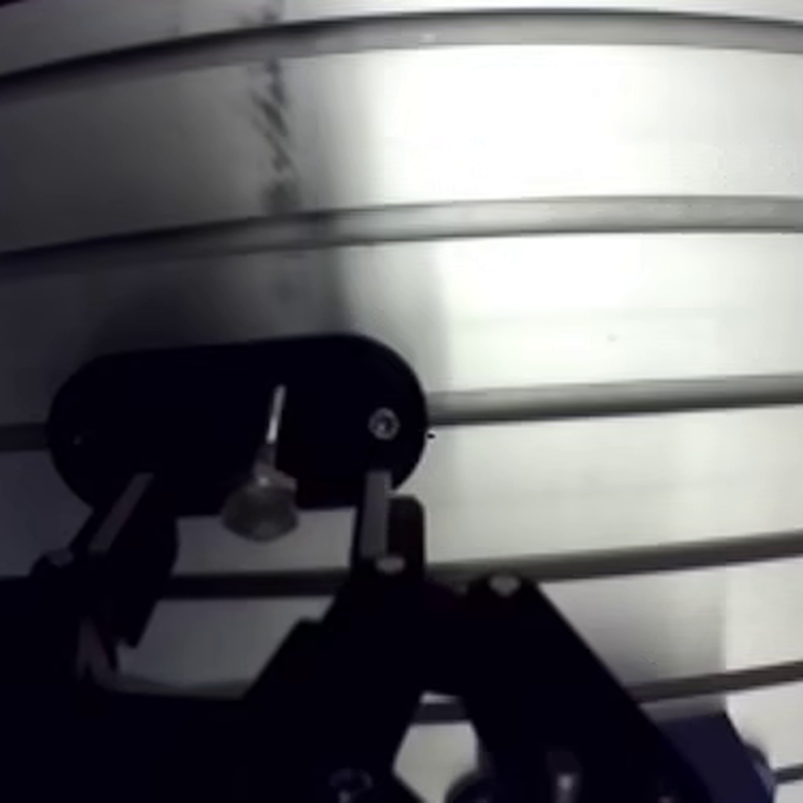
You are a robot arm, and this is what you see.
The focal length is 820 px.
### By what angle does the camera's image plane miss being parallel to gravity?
74 deg.

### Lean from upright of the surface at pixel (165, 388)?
77 deg.

